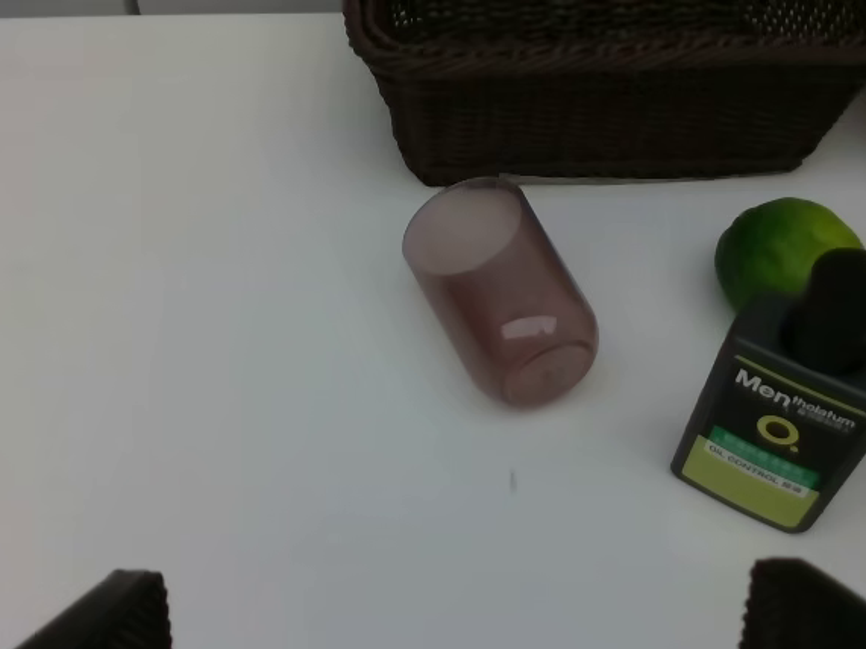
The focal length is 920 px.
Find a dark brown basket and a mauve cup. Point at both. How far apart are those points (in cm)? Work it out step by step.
Dark brown basket: pixel (604, 106), depth ≈ 48.0 cm
Mauve cup: pixel (501, 296), depth ≈ 40.8 cm
Offset in the image plane ≈ 11.9 cm
Depth offset = 48.0 - 40.8 = 7.2 cm
Straight-line distance = sqrt(offset in the image plane^2 + depth offset^2) = sqrt(11.9^2 + 7.2^2) = 13.9 cm
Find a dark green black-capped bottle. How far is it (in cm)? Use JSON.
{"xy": [795, 417], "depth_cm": 34.3}
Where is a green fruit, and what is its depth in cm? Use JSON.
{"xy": [783, 247], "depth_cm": 44.0}
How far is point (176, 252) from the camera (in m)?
0.499
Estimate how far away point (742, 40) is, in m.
0.450
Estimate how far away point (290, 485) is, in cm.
41.7
